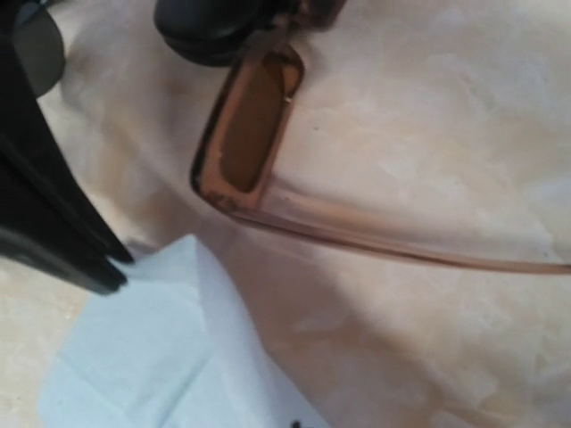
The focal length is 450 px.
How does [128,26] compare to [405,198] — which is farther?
[128,26]

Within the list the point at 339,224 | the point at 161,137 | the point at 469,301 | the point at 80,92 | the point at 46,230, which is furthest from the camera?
the point at 80,92

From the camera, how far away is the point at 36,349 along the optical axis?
0.613 feet

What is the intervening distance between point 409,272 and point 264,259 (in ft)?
0.173

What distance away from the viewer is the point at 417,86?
168mm

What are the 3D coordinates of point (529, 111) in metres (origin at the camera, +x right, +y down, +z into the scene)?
(0.091, -0.038, 0.153)

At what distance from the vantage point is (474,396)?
0.134 meters

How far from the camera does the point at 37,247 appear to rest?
112mm

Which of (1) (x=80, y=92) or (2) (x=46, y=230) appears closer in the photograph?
(2) (x=46, y=230)

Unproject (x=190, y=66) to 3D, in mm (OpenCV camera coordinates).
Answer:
(-42, -69, 203)

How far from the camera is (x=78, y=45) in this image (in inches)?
9.17

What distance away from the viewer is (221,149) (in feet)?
0.461

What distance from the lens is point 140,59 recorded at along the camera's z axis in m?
0.215

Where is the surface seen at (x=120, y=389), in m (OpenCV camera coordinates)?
(-0.064, 0.070, 0.170)

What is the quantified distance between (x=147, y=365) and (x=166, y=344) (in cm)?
1.2

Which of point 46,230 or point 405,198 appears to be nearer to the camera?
point 46,230

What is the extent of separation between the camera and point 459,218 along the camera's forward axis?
151 millimetres

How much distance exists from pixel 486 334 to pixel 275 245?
0.080 m

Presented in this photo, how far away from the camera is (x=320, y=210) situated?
0.166 meters

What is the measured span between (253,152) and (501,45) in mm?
106

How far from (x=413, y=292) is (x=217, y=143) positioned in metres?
0.081

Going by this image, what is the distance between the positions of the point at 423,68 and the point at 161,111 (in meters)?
0.115

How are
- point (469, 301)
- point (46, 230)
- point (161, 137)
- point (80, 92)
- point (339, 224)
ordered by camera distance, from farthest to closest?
point (80, 92) > point (161, 137) > point (339, 224) > point (469, 301) > point (46, 230)
